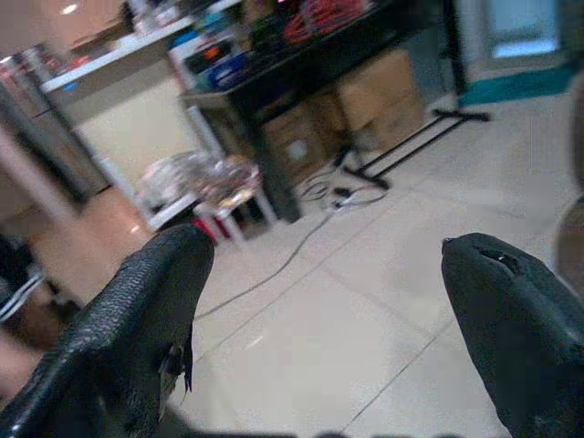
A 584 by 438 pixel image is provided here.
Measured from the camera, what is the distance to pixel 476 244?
89 millimetres

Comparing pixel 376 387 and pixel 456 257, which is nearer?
pixel 456 257

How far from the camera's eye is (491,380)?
84mm

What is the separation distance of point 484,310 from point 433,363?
1018 millimetres

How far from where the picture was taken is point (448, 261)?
0.332ft

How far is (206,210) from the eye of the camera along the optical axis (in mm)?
1666

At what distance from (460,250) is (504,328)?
23mm

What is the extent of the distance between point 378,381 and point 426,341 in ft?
0.572

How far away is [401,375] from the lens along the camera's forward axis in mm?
987

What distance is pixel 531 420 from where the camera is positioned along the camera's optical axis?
69 millimetres

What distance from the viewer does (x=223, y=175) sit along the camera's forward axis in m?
1.552

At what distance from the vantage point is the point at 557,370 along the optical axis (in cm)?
6.2

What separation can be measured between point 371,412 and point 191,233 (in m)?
1.009

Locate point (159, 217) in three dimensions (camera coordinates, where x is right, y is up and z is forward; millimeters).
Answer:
(-674, 5, 1794)

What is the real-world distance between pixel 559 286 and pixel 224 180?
60.73 inches

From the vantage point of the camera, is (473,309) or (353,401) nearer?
(473,309)

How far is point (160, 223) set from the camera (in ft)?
5.902

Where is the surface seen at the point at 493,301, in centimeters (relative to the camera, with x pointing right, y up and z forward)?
(4.1, -1.7, 7.8)

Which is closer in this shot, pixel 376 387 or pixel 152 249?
pixel 152 249

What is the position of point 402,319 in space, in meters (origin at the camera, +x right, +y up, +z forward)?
(0.310, -0.301, 1.105)
